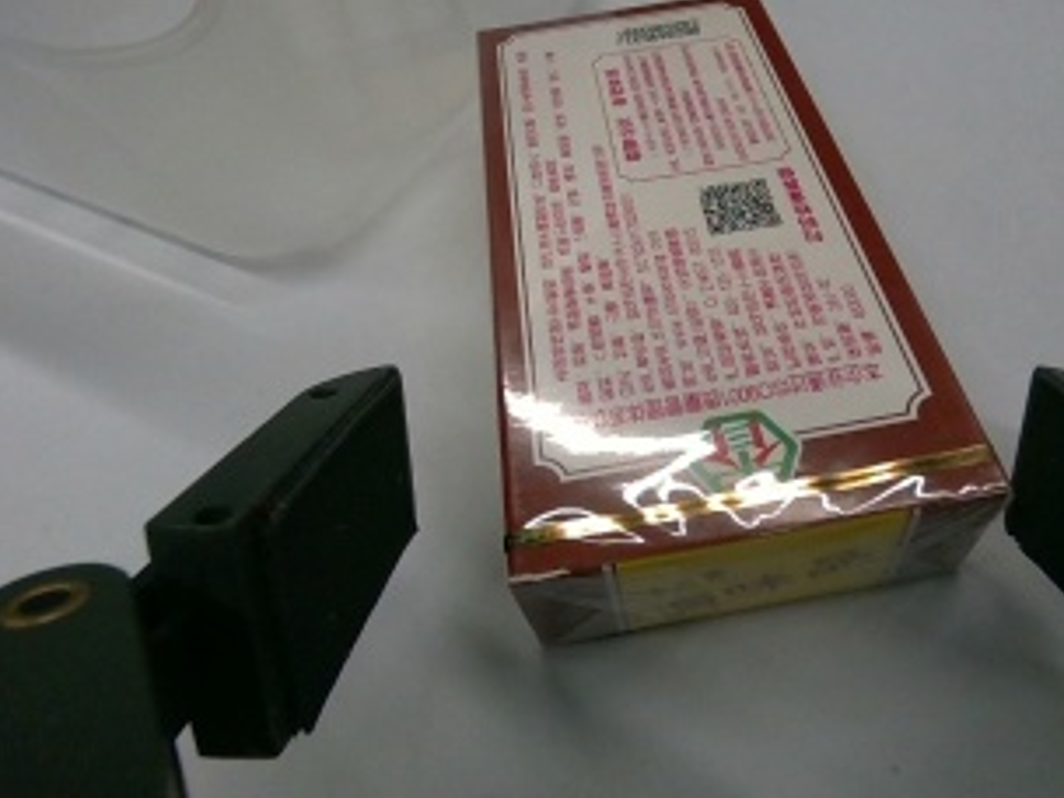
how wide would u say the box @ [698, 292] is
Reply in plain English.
I'd estimate 58 mm.
